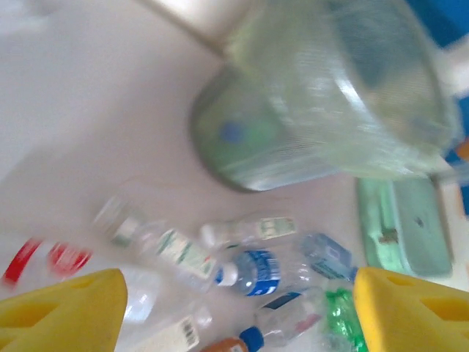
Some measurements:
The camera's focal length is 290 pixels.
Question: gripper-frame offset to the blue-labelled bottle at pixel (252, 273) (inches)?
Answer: Go 0.8 inches to the right, 8.8 inches down and 9.2 inches forward.

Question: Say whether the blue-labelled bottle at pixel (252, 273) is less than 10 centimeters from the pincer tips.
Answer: No

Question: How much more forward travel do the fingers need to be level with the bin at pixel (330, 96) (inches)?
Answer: About 7.4 inches along the axis.

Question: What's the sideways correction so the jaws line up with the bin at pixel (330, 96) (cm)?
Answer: Should be 8.0 centimeters to the right.

